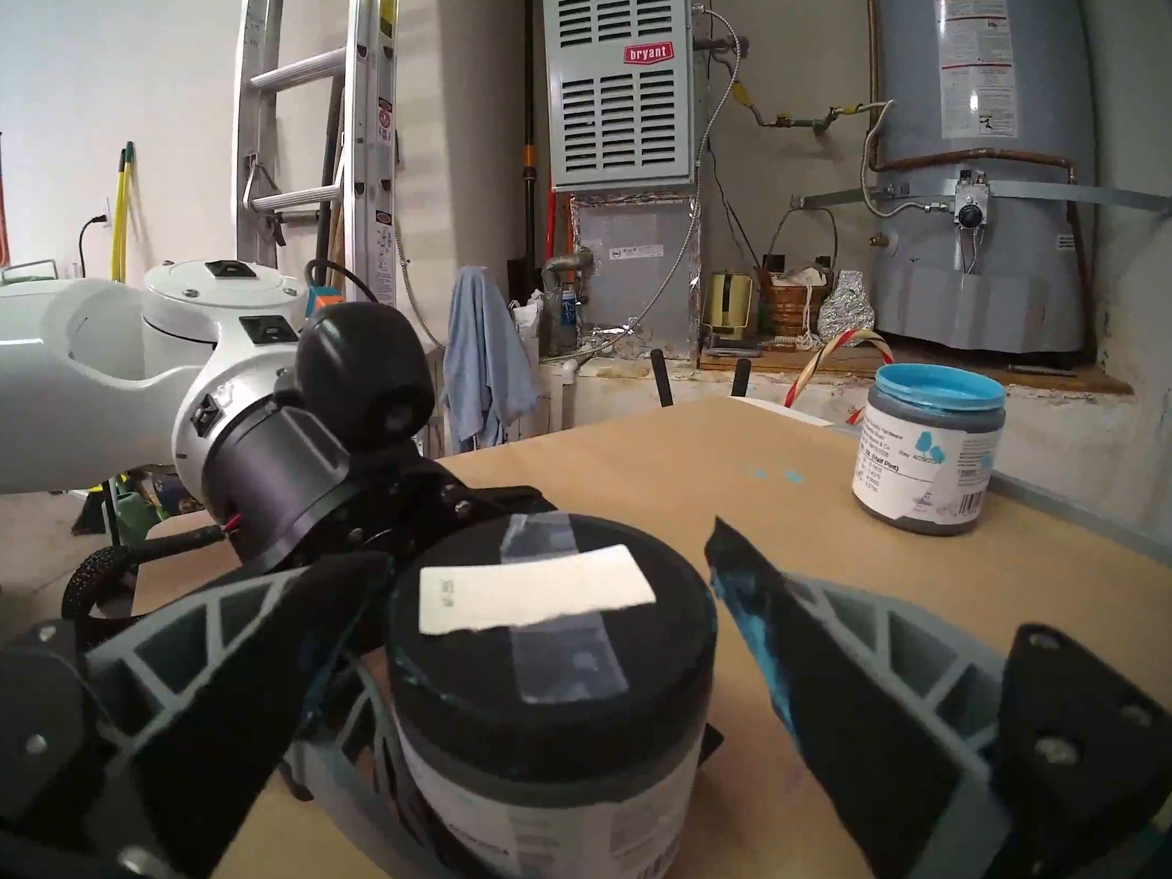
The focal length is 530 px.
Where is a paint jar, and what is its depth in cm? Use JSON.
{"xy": [933, 419], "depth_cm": 24.5}
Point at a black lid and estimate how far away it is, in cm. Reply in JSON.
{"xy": [649, 715], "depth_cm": 7.9}
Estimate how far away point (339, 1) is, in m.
1.239
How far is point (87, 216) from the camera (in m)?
1.918
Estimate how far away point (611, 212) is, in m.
1.434
